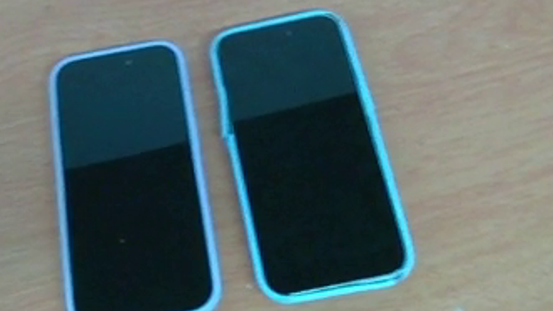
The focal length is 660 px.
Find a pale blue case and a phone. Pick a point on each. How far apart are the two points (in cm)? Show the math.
Pale blue case: at (400, 276), depth ≈ 30.8 cm
Phone: at (318, 194), depth ≈ 32.8 cm
Offset in the image plane ≈ 5.1 cm
Depth offset = 32.8 − 30.8 = 2.0 cm
Total distance = √(offset in the image plane² + depth offset²) = √(5.1² + 2.0²) = 5.5 cm
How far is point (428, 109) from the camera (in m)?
0.347
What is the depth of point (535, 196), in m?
0.326
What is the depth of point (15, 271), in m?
0.338
